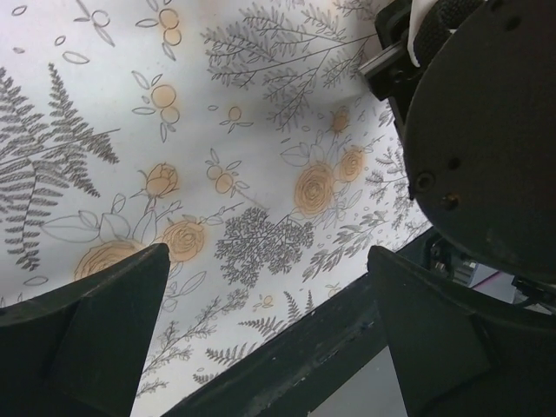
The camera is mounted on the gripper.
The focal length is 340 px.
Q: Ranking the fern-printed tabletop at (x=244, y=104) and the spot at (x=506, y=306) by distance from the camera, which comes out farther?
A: fern-printed tabletop at (x=244, y=104)
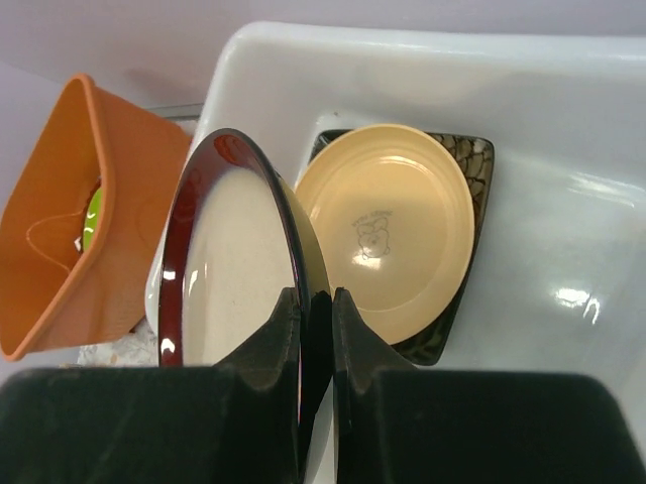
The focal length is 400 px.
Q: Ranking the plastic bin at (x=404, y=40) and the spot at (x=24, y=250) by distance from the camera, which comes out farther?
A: spot at (x=24, y=250)
